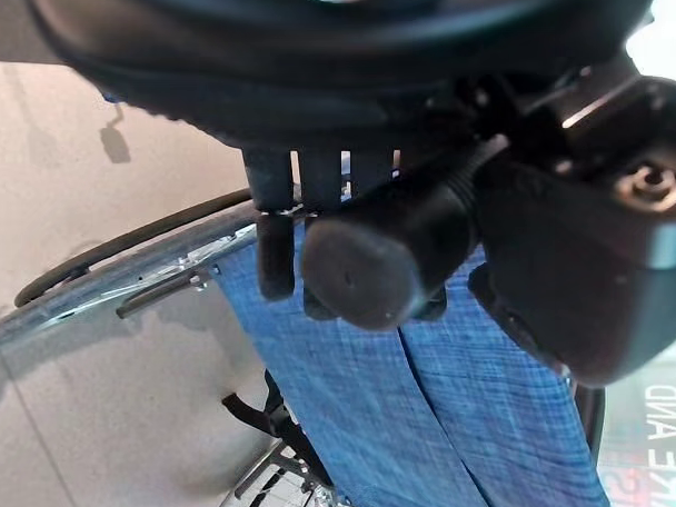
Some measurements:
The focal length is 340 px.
Distance of the spot at (501, 197) from the lens, in metres? Reply in plain English.
Answer: The spot at (501, 197) sits about 0.059 m away.
Distance of the spot at (198, 75) from the lens, in metres? Reply in plain English.
Answer: The spot at (198, 75) sits about 0.054 m away.
Distance of the spot at (335, 160) from the lens, in metres? Reply in plain English.
Answer: The spot at (335, 160) sits about 0.107 m away.
Distance of the spot at (512, 257) from the lens, in metres? Reply in plain English.
Answer: The spot at (512, 257) sits about 0.064 m away.
Distance of the spot at (540, 337) from the lens, in metres? Reply in plain English.
Answer: The spot at (540, 337) sits about 0.066 m away.
Distance of the spot at (301, 208) from the lens, in metres? Reply in plain English.
Answer: The spot at (301, 208) sits about 0.135 m away.
Please report the distance between the lens and the spot at (553, 297). (Unit: metres) Reply in plain English.
Answer: 0.059 m.
